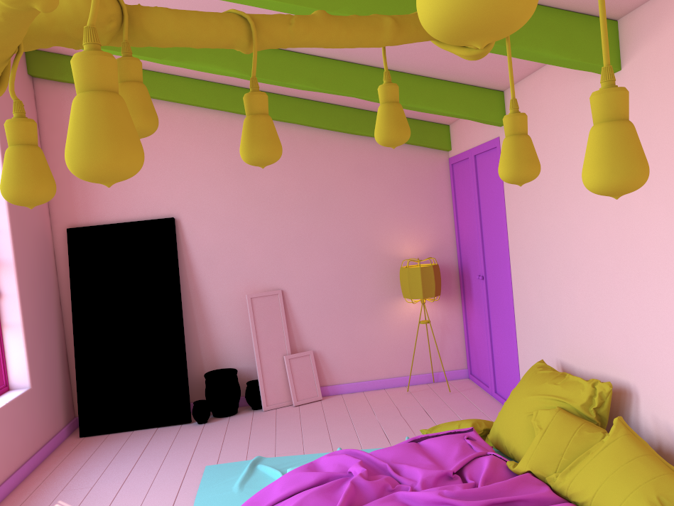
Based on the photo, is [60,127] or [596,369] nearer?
[596,369]

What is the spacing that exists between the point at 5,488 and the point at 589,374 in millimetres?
4656

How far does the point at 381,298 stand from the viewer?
7.25 meters

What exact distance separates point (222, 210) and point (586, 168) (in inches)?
247

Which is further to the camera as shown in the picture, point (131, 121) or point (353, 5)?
point (353, 5)

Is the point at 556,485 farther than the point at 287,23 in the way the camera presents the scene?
Yes

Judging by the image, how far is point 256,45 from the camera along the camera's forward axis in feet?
4.87

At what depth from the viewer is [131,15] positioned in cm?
140

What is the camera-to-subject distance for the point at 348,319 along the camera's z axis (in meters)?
7.23

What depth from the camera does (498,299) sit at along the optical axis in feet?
20.1

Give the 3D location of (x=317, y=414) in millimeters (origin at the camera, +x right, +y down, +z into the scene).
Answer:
(-199, 1681, 6534)

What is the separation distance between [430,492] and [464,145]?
13.7 feet

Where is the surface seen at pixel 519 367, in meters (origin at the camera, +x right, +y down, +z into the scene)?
(1.65, 1.04, 5.69)

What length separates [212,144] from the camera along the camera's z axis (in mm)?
7021

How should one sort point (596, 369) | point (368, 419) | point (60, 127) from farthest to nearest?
point (60, 127) > point (368, 419) > point (596, 369)

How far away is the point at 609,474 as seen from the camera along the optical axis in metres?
3.22

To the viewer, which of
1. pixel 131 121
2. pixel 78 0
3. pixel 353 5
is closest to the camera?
pixel 131 121

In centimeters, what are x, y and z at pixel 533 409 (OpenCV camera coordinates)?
(128, 102, 409)

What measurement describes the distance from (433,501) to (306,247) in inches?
164

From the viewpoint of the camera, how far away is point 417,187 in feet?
23.8

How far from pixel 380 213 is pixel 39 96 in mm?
3931

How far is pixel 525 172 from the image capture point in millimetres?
1511

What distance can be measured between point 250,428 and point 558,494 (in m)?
3.56
